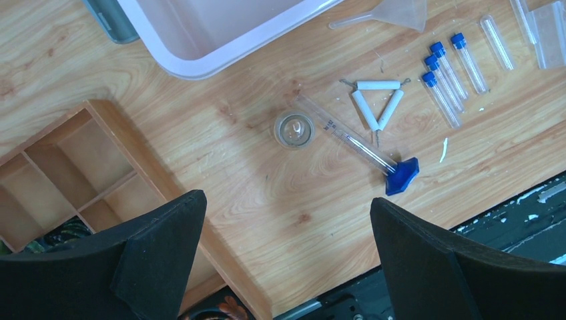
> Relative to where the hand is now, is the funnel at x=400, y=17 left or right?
right
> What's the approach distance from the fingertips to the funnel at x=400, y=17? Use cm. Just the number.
27.4
